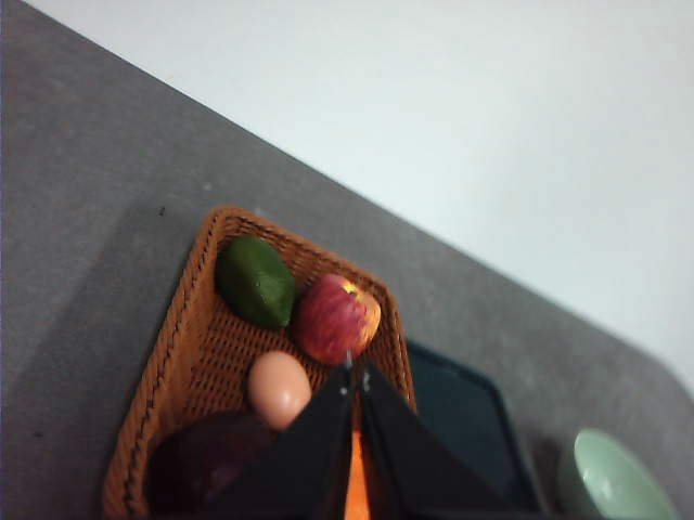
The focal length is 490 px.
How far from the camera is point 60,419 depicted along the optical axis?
29.0 centimetres

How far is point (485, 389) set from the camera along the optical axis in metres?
0.578

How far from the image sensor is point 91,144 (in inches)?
19.21

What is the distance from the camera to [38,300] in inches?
13.21

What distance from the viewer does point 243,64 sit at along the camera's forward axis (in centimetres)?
66.7

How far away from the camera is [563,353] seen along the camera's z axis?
0.808 meters

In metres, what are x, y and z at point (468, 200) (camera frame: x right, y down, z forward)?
(0.179, -0.097, 0.817)

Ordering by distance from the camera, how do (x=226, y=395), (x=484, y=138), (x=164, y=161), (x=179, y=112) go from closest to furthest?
1. (x=226, y=395)
2. (x=164, y=161)
3. (x=179, y=112)
4. (x=484, y=138)

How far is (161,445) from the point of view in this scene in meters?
0.266

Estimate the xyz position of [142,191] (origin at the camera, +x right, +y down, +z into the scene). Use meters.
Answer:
(-0.213, -0.066, 0.482)

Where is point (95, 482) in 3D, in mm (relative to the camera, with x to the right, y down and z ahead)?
(-148, 125, 277)

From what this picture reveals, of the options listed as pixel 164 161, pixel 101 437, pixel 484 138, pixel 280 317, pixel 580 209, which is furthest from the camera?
pixel 580 209

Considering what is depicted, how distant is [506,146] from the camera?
76.5 centimetres

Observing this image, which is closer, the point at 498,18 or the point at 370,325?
the point at 370,325

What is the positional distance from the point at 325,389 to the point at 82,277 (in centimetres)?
33.0

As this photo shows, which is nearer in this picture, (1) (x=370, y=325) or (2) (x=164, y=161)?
(1) (x=370, y=325)

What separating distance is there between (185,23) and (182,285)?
1.476 feet

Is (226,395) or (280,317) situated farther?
(280,317)

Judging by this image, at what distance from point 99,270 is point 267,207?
241mm

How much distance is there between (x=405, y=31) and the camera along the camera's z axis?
0.657 metres

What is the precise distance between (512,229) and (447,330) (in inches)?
11.87

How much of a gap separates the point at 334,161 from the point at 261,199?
0.628 feet

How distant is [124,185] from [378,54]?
0.381 meters
